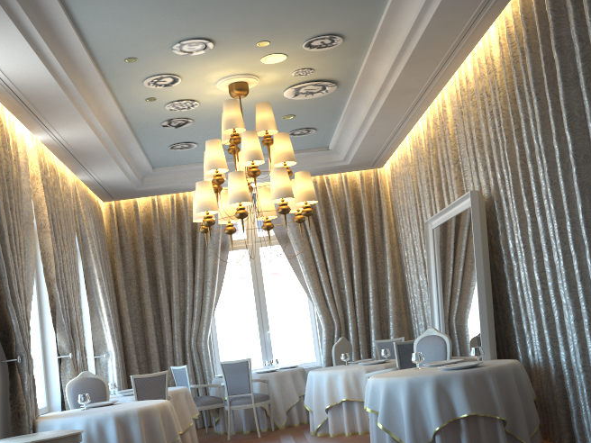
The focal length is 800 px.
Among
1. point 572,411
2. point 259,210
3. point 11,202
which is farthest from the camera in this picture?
point 259,210

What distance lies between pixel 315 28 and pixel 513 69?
194 centimetres

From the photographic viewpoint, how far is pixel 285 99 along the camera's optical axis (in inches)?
403

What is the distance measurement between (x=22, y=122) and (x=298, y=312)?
12.7 meters

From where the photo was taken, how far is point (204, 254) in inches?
543

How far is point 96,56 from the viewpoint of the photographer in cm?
789

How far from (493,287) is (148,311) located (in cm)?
654

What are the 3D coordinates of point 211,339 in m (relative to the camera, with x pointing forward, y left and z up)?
(13.83, 1.47, -2.05)

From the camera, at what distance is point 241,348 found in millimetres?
20385

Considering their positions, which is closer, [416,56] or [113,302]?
[416,56]

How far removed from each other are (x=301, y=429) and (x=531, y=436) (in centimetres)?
461

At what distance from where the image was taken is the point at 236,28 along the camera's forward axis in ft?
25.3

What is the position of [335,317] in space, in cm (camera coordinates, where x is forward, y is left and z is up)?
(1365, -68, -164)

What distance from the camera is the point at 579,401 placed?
7140 mm

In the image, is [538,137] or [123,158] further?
[123,158]

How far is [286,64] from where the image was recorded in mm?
8947

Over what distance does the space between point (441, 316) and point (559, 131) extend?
13.3 feet

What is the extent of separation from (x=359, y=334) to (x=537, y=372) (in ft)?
19.0

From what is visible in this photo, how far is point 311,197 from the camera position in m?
8.85

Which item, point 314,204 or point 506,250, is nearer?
point 506,250

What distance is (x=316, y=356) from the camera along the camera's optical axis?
46.2 feet

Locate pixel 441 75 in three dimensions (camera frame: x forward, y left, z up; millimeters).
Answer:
(9275, -1664, 1669)

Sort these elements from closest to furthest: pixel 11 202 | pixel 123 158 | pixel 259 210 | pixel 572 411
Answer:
pixel 572 411, pixel 11 202, pixel 259 210, pixel 123 158
